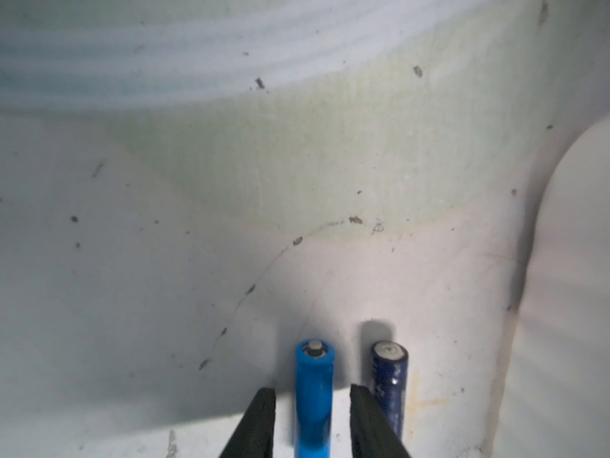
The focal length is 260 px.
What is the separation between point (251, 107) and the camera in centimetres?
7.8

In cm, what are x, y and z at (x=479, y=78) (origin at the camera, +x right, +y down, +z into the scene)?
(5.8, -4.6, 8.5)

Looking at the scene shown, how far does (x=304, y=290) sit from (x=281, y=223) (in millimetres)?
24

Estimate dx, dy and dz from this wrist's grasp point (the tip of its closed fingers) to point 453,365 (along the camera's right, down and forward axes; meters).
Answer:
(0.059, -0.002, 0.010)

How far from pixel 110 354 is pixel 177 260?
0.037 meters

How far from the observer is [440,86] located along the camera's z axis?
8.3 cm

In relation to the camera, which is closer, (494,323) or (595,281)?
(595,281)

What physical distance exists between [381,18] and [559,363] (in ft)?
0.385

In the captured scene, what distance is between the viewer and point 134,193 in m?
0.077

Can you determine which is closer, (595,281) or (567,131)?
(595,281)

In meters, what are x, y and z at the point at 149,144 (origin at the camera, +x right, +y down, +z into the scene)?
(-0.044, -0.022, 0.076)

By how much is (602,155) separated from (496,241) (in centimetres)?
3.6

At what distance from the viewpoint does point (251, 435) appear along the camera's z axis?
6.6 centimetres

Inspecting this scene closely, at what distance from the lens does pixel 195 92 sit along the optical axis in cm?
7.5

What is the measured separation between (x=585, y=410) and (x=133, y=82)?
15.8cm

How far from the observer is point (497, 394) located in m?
0.107

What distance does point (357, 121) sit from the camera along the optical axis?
82mm

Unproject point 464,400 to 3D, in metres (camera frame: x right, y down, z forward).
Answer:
(0.070, 0.071, 0.106)

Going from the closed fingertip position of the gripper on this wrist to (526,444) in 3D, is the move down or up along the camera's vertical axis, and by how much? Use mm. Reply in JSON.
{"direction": "down", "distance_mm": 21}

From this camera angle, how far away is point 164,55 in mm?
73

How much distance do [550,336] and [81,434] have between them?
6.50 inches

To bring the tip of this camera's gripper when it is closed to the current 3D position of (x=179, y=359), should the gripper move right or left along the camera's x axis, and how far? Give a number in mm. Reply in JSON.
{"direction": "left", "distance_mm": 46}

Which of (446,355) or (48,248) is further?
(446,355)

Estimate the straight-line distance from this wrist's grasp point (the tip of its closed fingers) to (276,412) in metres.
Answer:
0.018

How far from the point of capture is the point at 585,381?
72 millimetres
